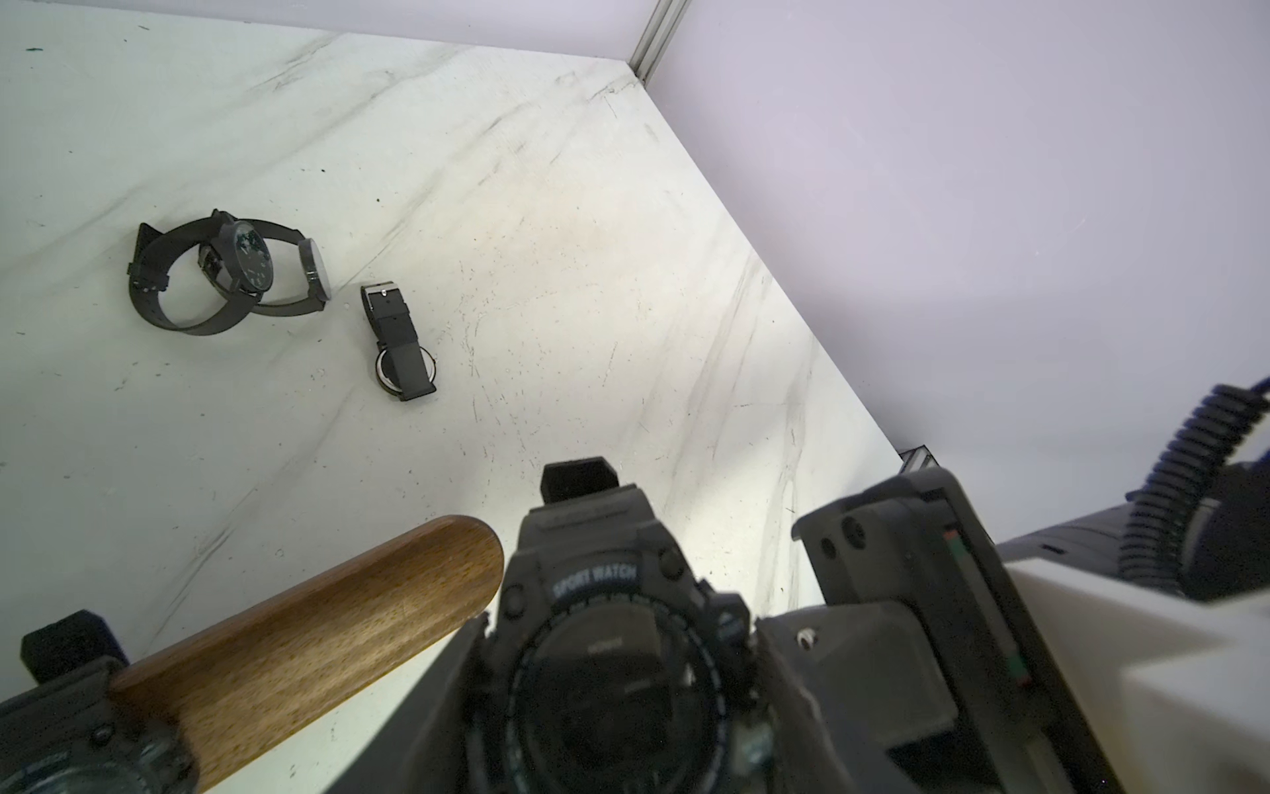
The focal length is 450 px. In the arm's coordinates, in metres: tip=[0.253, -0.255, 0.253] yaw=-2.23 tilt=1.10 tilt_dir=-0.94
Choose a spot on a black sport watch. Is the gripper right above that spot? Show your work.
Black sport watch: at (615, 654)
Where the gripper would land: (625, 644)
Gap right in the picture ≈ -0.010 m
Gap up in the picture ≈ -0.003 m
Picture right, in the arm's axes = (cos(yaw), sin(yaw)) = (cos(-2.23), sin(-2.23)) = (-0.612, -0.790)
Picture up, in the arm's axes = (-sin(yaw), cos(yaw)) = (0.790, -0.612)
Move = gap right · picture right + gap up · picture up = -0.010 · (-0.612, -0.790) + (-0.003) · (0.790, -0.612) = (0.004, 0.010) m
Target = tip + move = (0.253, -0.255) + (0.004, 0.010) = (0.257, -0.245) m
Length of the move = √(0.004² + 0.010²) = 0.011 m
Lined up (within 0.02 m)? 0.011 < 0.02, so yes
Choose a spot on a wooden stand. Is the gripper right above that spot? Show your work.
Wooden stand: at (280, 663)
Where the gripper would land: (625, 644)
Gap right in the picture ≈ -0.075 m
Gap up in the picture ≈ 0.001 m
Picture right, in the arm's axes = (cos(yaw), sin(yaw)) = (cos(-2.23), sin(-2.23)) = (-0.612, -0.790)
Picture up, in the arm's axes = (-sin(yaw), cos(yaw)) = (0.790, -0.612)
Move = gap right · picture right + gap up · picture up = -0.075 · (-0.612, -0.790) + 0.001 · (0.790, -0.612) = (0.047, 0.059) m
Target = tip + move = (0.253, -0.255) + (0.047, 0.059) = (0.300, -0.196) m
Length of the move = √(0.047² + 0.059²) = 0.075 m
Lined up (within 0.02 m)? 0.075 ≥ 0.02, so no
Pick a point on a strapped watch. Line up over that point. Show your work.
Strapped watch: at (231, 235)
Where the gripper would land: (625, 644)
Gap right in the picture ≈ -0.170 m
Gap up in the picture ≈ 0.203 m
Picture right, in the arm's axes = (cos(yaw), sin(yaw)) = (cos(-2.23), sin(-2.23)) = (-0.612, -0.790)
Picture up, in the arm's axes = (-sin(yaw), cos(yaw)) = (0.790, -0.612)
Move = gap right · picture right + gap up · picture up = -0.170 · (-0.612, -0.790) + 0.203 · (0.790, -0.612) = (0.264, 0.010) m
Target = tip + move = (0.253, -0.255) + (0.264, 0.010) = (0.517, -0.245) m
Length of the move = √(0.264² + 0.010²) = 0.264 m
Lined up before moving (within 0.02 m)? 0.264 ≥ 0.02, so no
